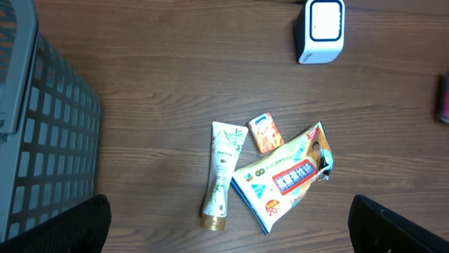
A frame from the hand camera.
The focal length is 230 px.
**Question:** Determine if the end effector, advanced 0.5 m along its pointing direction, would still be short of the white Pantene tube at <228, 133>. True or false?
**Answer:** false

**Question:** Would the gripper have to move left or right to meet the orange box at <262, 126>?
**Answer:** I'm going with right.

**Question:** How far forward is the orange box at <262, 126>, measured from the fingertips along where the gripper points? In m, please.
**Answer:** Roughly 0.364 m.

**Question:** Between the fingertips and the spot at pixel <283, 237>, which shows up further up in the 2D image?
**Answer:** In the 2D image, the fingertips appear further up.

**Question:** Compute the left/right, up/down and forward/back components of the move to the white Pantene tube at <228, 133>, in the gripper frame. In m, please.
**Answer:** The gripper should go 0.006 m to the right, 0.152 m down and 0.355 m forward.

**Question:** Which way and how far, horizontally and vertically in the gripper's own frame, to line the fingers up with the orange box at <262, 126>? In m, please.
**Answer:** To center the orange box at <262, 126> on the tool axis, the gripper moves 0.079 m to the right and 0.140 m down.

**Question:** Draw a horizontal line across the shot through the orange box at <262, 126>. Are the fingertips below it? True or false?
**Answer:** True.

